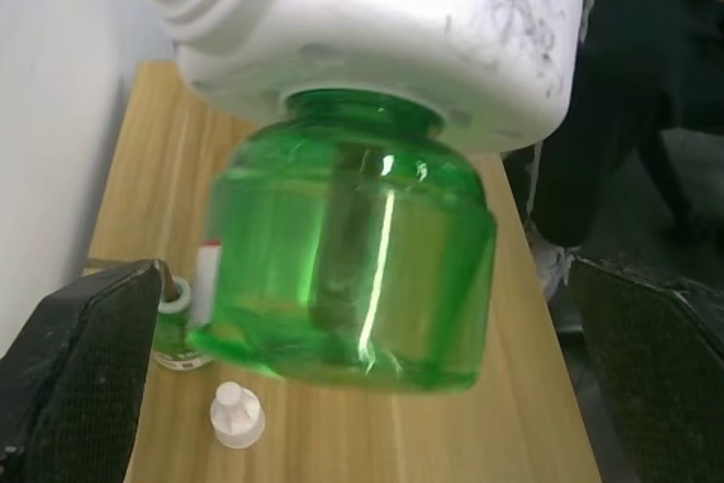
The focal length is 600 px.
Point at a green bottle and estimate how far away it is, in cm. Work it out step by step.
Position in the image: (343, 273)
Endpoints: (330, 382), (366, 93)
Span in the image = √((366 - 330)² + (382 - 93)²) = 291 px
True span ≈ 4.2 cm
Distance = focal length × true span / span in the image = 600 × 4.2 / 291 = 8.7 cm
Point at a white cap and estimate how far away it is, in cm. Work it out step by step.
Position in the image: (237, 411)
Endpoints: (237, 385), (237, 447)
Span in the image = 447 - 385 = 62 px
True span ≈ 3.0 cm
Distance = focal length × true span / span in the image = 600 × 3.0 / 62 = 29.0 cm
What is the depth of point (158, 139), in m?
0.45
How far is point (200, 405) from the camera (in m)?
0.31
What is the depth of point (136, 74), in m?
0.50
